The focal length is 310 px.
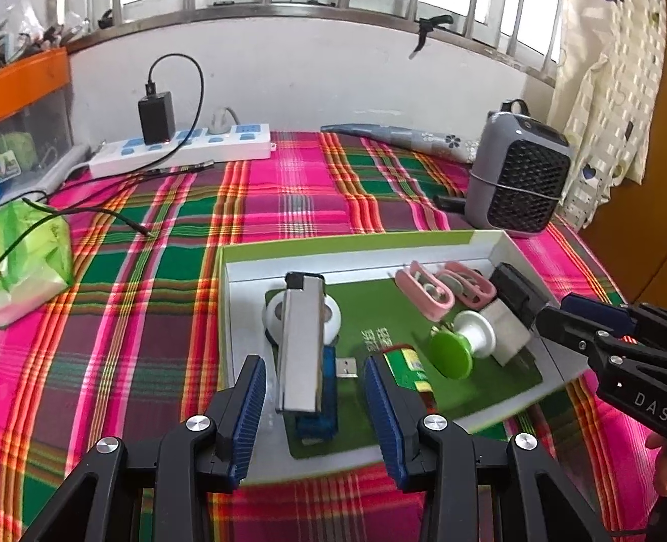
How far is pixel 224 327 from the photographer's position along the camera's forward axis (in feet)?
0.535

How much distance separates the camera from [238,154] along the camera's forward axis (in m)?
0.356

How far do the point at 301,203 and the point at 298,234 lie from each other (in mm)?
44

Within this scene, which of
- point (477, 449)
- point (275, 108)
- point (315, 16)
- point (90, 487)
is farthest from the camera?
point (275, 108)

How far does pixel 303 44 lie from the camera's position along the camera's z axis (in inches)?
17.83

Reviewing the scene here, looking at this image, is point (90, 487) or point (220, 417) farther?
point (220, 417)

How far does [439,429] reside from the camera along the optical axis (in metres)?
0.074

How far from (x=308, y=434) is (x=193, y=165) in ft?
1.104

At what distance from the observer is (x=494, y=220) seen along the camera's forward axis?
0.941ft

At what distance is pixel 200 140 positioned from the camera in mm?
351

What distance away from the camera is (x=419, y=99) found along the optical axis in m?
0.568

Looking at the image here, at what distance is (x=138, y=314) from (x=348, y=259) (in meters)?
0.158

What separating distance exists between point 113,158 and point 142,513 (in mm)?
395

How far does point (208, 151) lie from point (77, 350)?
0.278 m

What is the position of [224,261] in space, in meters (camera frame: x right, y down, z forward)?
(-0.071, -0.007, 0.195)

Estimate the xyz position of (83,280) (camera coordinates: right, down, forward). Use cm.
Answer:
(-20.7, 0.6, 19.8)

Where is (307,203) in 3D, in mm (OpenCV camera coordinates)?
(-24, -65, 295)

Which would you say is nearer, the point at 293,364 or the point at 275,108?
the point at 293,364

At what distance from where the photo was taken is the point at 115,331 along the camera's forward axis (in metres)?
0.174

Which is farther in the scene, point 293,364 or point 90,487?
point 293,364

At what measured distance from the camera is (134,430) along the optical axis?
0.431 ft

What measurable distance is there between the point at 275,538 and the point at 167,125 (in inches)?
16.80

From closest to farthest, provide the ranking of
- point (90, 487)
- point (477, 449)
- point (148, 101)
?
point (90, 487), point (477, 449), point (148, 101)
